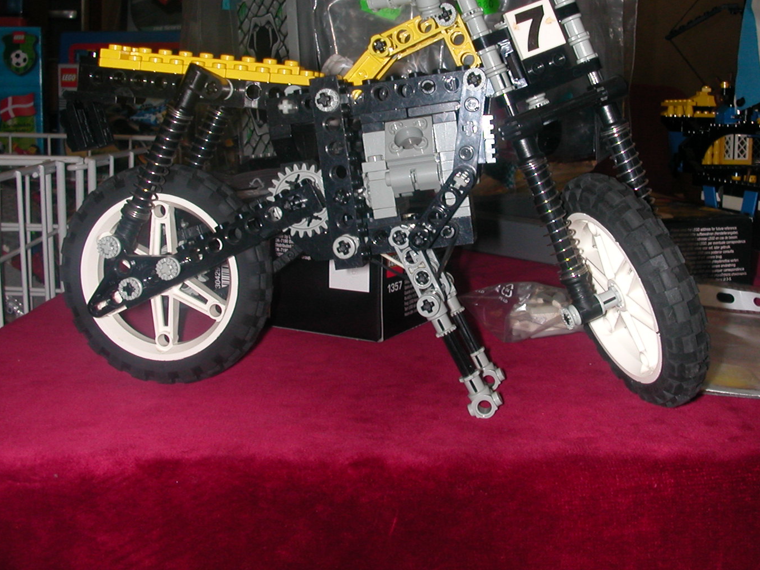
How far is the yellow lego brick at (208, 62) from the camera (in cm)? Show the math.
Endpoints: (98, 55), (321, 75)
Actual size ≈ 8.2 cm
Size in pixels = √((321 − 98)² + (75 − 55)²) = 224 px
Focal length ≈ 950 px
Depth = focal length × actual size / size in pixels = 950 × 8.2 / 224 = 34.8 cm
